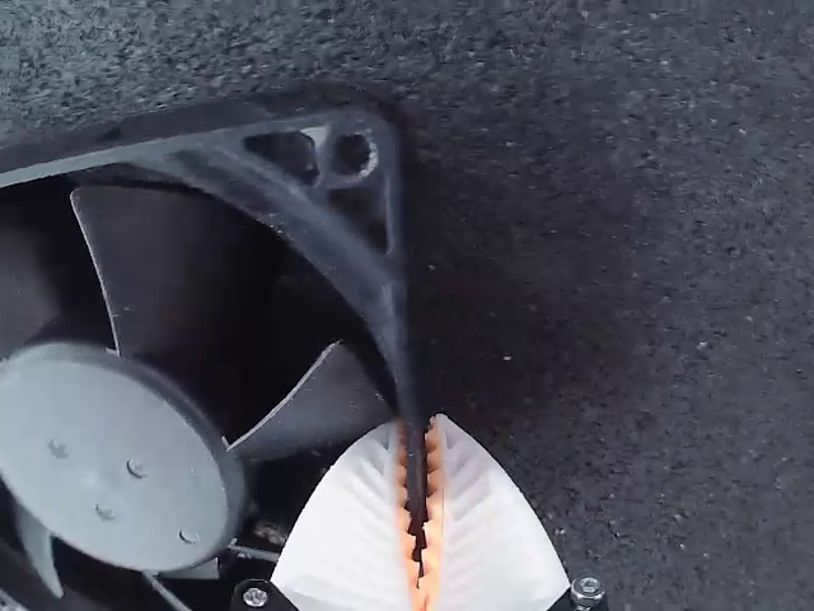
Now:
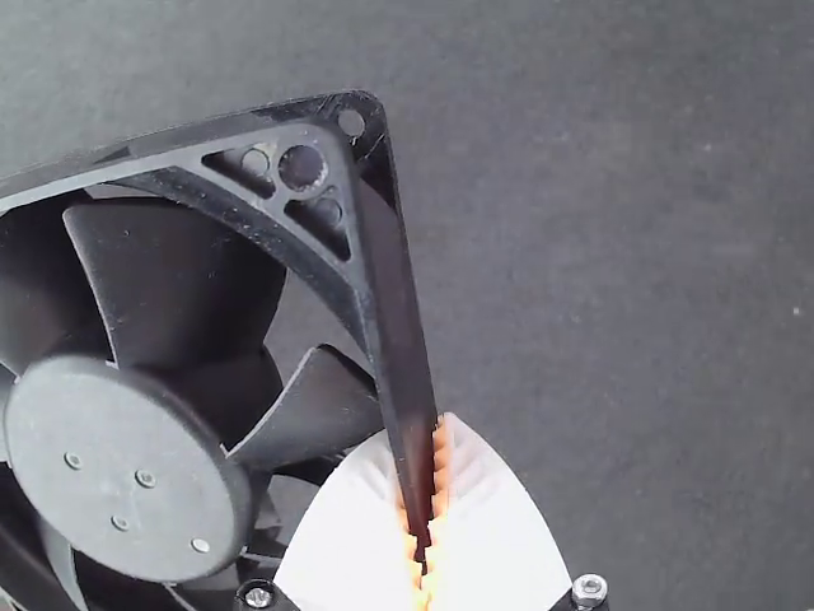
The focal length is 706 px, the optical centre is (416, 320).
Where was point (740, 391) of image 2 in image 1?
[754, 548]
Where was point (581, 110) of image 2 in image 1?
out of view
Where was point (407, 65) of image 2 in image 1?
out of view
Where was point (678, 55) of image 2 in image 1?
out of view
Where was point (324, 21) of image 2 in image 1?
out of view
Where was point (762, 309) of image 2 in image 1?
out of view
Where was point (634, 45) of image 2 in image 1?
out of view
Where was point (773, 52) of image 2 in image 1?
out of view
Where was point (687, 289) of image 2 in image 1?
[697, 355]
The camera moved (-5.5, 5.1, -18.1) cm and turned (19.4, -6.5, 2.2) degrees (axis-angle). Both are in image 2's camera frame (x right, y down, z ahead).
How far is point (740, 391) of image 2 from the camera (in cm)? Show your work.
In image 1: (754, 548)
Lens distortion: too large to triangulate
Depth by eye ≈ 27.3 cm
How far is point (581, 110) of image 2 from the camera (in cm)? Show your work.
In image 1: out of view, so can't triangulate
Depth by eye ≈ 27.5 cm
